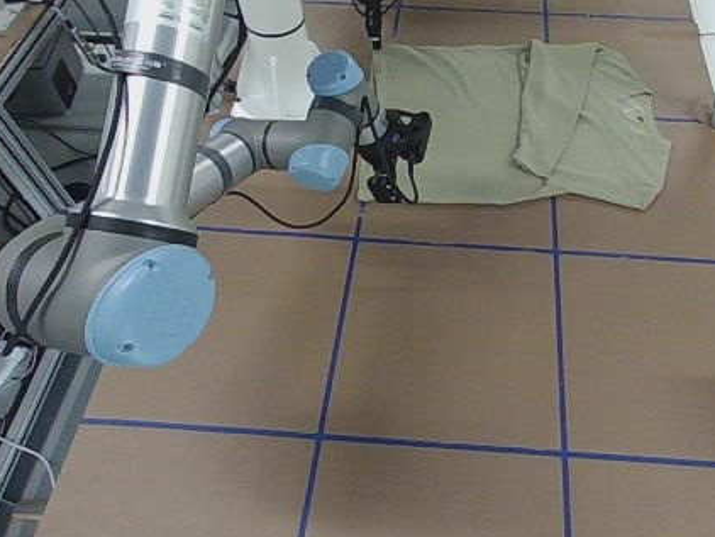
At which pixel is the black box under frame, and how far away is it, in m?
(43, 90), 2.386 m
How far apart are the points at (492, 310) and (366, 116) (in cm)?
42.9
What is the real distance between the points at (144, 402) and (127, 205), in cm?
61.5
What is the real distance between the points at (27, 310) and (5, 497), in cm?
160.6
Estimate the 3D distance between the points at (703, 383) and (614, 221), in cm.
37.3
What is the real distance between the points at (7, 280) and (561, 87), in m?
1.24
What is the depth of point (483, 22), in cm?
168.6
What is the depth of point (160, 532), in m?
0.94
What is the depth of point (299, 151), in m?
0.87
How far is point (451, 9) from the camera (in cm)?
171.0
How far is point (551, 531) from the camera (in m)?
0.94
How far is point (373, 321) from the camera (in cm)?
115.1
